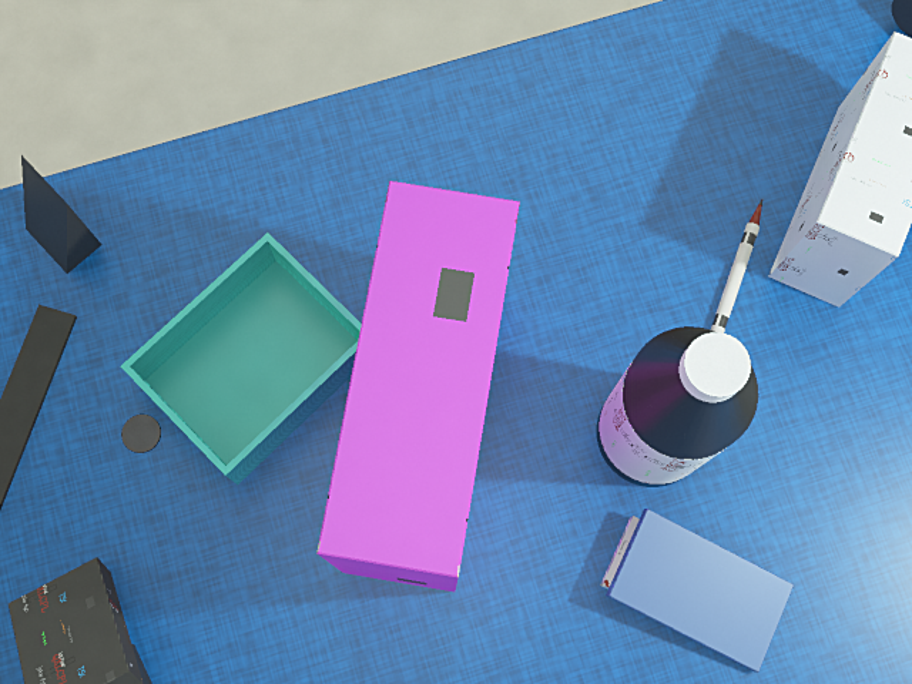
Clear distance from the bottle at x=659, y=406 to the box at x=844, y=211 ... 93 mm
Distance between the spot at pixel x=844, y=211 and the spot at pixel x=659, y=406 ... 168 mm
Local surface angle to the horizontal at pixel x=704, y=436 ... 61°
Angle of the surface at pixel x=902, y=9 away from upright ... 0°
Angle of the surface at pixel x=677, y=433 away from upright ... 29°
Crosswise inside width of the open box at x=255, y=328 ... 82 mm
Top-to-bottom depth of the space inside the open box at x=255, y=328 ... 36 mm
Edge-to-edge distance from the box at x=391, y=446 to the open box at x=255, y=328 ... 5 mm
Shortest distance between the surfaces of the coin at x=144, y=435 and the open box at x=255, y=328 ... 8 mm
